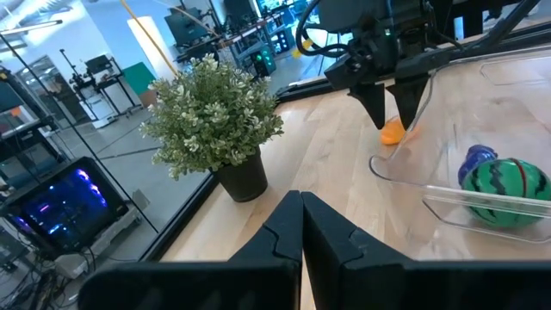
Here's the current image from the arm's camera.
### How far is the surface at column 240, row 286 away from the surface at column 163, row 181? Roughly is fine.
310 cm

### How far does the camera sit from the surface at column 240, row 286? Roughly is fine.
4 cm

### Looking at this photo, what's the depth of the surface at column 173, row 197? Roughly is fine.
249 cm

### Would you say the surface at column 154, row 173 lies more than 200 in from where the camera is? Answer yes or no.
no

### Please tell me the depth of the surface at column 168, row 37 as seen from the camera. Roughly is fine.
463 cm

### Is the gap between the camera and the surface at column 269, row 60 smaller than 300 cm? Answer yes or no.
no

